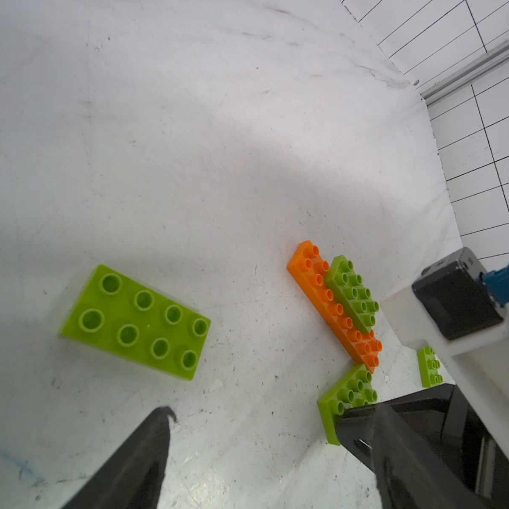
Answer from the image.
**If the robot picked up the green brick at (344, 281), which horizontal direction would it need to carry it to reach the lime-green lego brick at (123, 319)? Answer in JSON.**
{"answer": "left"}

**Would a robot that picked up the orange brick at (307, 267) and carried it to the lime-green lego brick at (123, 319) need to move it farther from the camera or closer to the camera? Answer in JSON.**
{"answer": "closer"}

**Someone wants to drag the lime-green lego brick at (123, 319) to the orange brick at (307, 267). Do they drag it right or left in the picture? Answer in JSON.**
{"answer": "right"}

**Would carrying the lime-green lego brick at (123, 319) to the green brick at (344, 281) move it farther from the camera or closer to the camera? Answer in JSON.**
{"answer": "farther"}

